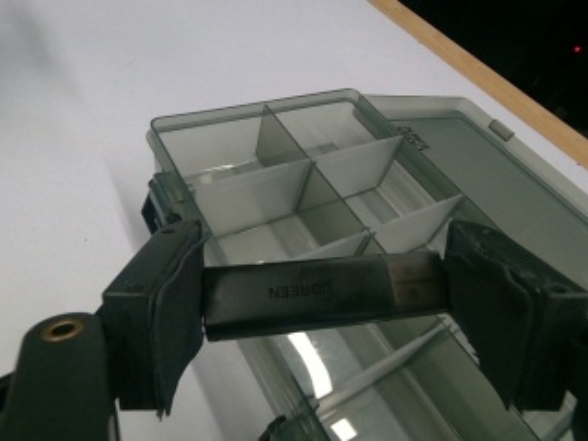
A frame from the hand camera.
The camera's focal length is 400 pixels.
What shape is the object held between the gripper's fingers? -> A flat rectangular bar
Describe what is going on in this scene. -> A black two-fingered gripper is holding a dark, flat bar above an open, see-through plastic organizer box. The box has several compartments that look empty, and it sits on a white surface with a wood-colored edge.
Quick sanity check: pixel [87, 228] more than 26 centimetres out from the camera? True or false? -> false
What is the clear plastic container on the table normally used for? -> It is used for storing and sorting small items in separate compartments.
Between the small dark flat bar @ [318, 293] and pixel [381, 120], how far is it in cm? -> around 18 centimetres
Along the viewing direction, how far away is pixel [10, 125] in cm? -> around 23 centimetres
